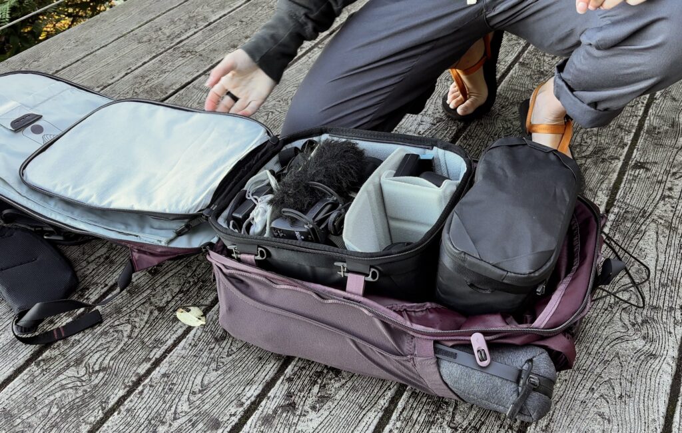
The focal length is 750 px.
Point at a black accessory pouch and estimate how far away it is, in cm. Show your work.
Position in the image: (507, 228)
Endpoints: (464, 312), (547, 147)
Apparent size = √((547 − 464)² + (312 − 147)²) = 185 px
Actual size ≈ 20.0 cm
Depth = focal length × actual size ÷ apparent size = 750 × 20.0 ÷ 185 = 81.1 cm
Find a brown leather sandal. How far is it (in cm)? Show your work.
Position in the image: (487, 76)
Endpoints: (459, 120), (501, 30)
Apparent size = √((501 − 459)² + (120 − 30)²) = 99 px
Actual size ≈ 16.2 cm
Depth = focal length × actual size ÷ apparent size = 750 × 16.2 ÷ 99 = 122.7 cm
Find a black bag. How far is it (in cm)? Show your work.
Position in the image: (344, 262)
Endpoints: (220, 234), (445, 222)
Apparent size = √((445 − 220)² + (234 − 222)²) = 225 px
Actual size ≈ 26.3 cm
Depth = focal length × actual size ÷ apparent size = 750 × 26.3 ÷ 225 = 87.7 cm
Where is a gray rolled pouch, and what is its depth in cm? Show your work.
Position in the image: (501, 378)
Endpoints: (438, 365), (553, 389)
Apparent size = √((553 − 438)² + (389 − 365)²) = 117 px
Actual size ≈ 12.6 cm
Depth = focal length × actual size ÷ apparent size = 750 × 12.6 ÷ 117 = 80.8 cm
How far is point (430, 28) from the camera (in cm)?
105.4
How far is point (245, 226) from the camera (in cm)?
91.6
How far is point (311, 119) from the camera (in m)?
1.098
